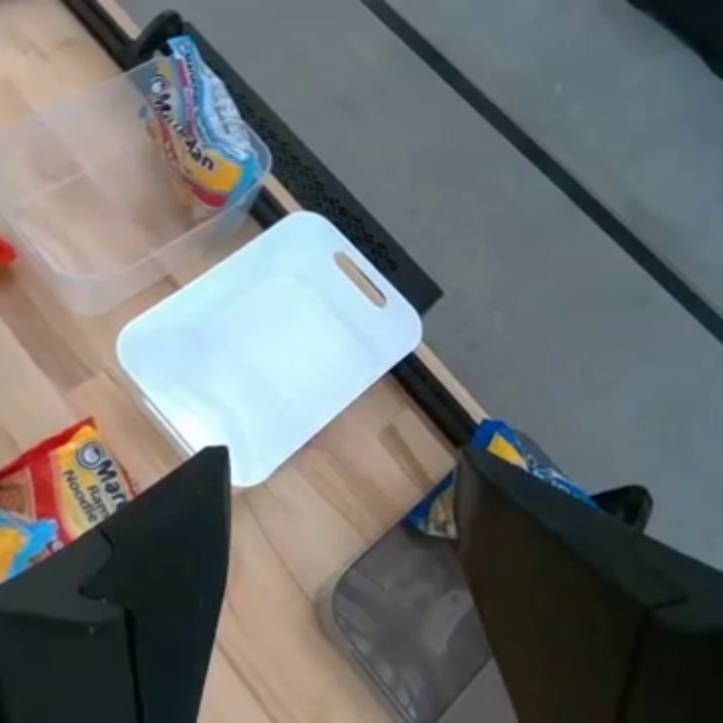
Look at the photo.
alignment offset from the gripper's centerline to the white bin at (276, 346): left 18 millimetres; down 105 millimetres
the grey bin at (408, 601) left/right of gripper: right
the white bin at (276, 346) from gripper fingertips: 384 millimetres
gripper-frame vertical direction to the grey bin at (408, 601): down
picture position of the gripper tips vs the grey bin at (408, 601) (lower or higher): higher
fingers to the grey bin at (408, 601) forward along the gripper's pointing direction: 292 millimetres
